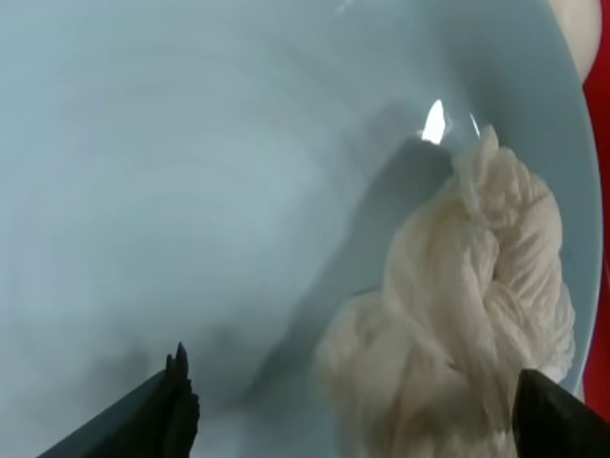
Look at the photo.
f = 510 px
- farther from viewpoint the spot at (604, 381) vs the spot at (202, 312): The spot at (604, 381).
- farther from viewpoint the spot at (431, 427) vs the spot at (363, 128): The spot at (363, 128).
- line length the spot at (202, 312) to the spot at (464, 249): 0.058m.
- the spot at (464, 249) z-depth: 0.103m.
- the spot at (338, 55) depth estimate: 0.116m.
